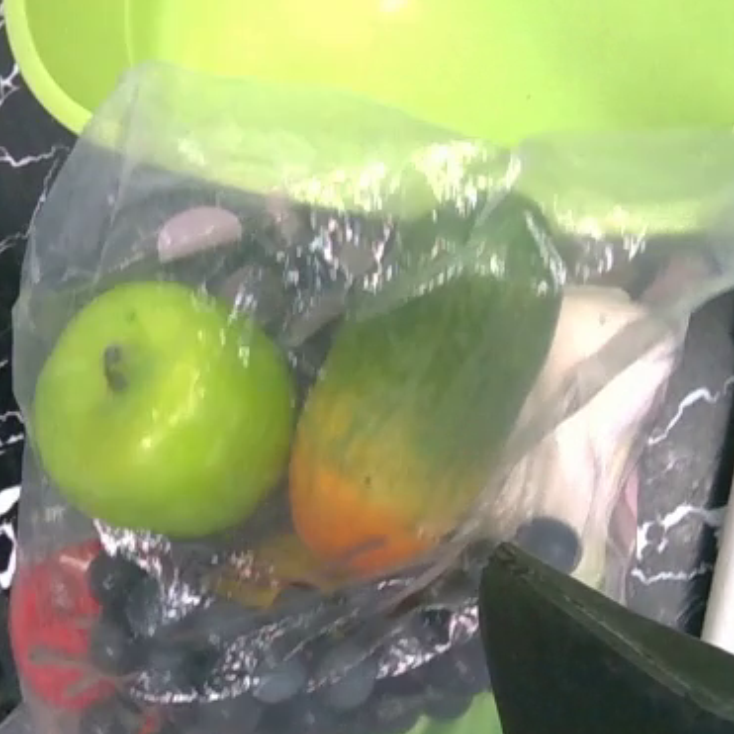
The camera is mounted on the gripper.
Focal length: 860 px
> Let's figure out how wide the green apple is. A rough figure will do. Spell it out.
eight centimetres
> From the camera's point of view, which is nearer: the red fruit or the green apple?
the green apple
